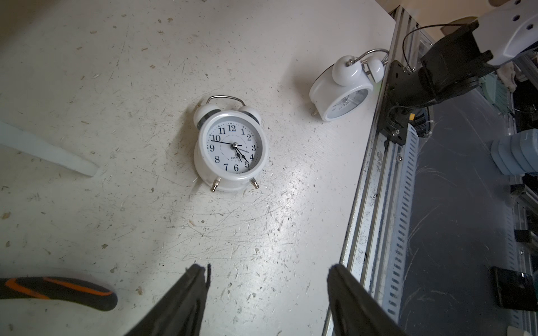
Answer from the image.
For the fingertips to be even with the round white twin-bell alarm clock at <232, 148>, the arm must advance 14.1 centimeters.
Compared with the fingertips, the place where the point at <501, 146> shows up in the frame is higher.
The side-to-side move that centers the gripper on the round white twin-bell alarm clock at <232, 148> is 4.0 centimeters to the left.
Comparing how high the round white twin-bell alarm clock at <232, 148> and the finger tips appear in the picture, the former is higher.
